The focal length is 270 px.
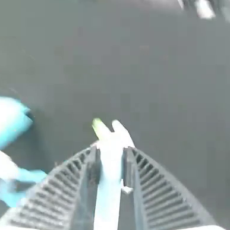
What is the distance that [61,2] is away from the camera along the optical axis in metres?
0.45

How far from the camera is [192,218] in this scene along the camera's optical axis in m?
0.09

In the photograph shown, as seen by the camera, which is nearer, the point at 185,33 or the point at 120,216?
the point at 120,216

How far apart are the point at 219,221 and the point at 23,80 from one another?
1.024 feet

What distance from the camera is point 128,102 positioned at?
375 mm

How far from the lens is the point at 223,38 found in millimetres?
427

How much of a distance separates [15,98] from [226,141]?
0.29 meters

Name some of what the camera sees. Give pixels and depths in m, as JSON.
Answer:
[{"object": "light blue pen", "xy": [108, 184], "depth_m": 0.132}]

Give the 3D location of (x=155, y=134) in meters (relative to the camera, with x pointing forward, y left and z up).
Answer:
(0.356, -0.054, -0.026)

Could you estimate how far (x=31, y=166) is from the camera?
336 millimetres

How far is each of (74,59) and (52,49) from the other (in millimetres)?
38

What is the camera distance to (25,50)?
40.6cm

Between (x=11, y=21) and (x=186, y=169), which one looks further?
(x=11, y=21)

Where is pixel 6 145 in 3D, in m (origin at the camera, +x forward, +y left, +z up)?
(0.347, 0.136, -0.038)

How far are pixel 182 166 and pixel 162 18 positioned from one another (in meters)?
0.25

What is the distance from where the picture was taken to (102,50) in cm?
40.9

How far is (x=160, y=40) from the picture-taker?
1.380 ft
